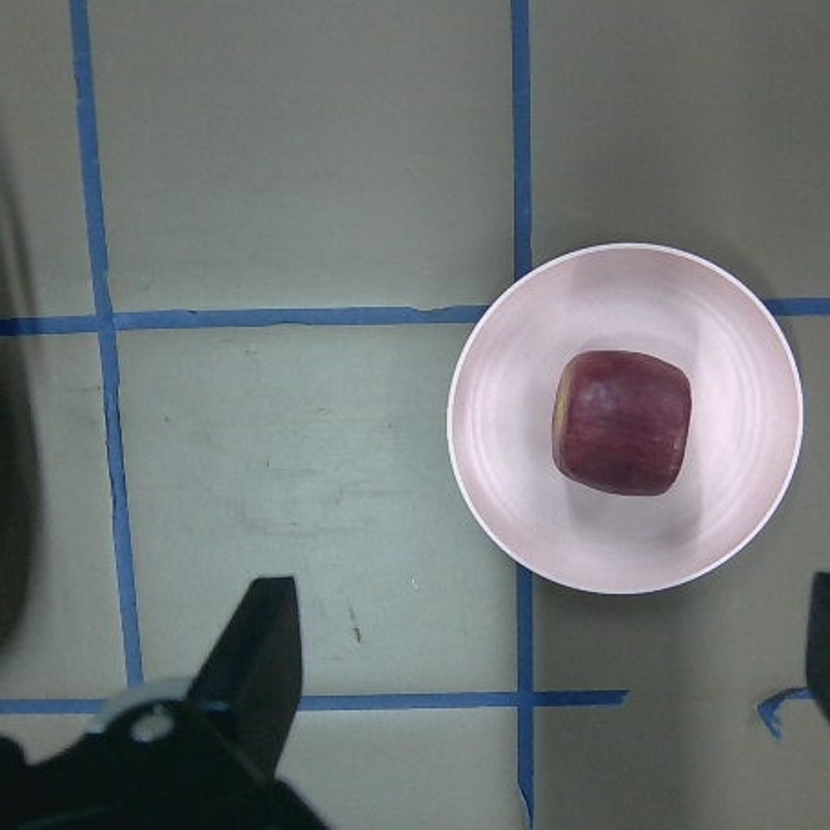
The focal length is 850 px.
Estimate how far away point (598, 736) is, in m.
0.527
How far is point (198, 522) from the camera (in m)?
0.504
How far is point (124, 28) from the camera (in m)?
0.460
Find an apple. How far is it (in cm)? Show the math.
Pixel: (623, 404)
Edge pixels: (609, 490), (632, 352)
Size in the image = √((632 − 609)² + (490 − 352)²) = 140 px
Actual size ≈ 7.1 cm
Distance = focal length × actual size / size in the image = 850 × 7.1 / 140 = 43.1 cm
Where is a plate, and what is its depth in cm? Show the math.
Pixel: (660, 302)
Edge pixels: (447, 418), (801, 418)
Size in the image = 801 − 447 = 354 px
Actual size ≈ 19.6 cm
Distance = focal length × actual size / size in the image = 850 × 19.6 / 354 = 47.1 cm
